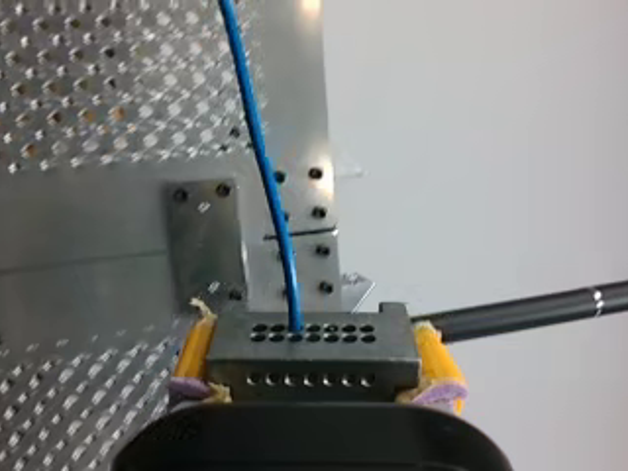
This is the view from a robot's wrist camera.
- Please identify which of the spot at <301, 63> and the dark rod at <575, 299> is nearest the camera.
- the spot at <301, 63>
- the depth at the spot at <69, 167> (centimetres)?
- 41.0 centimeters
- How much distance separates the camera from the spot at <275, 163> (centimetres)?
- 44.5 centimeters
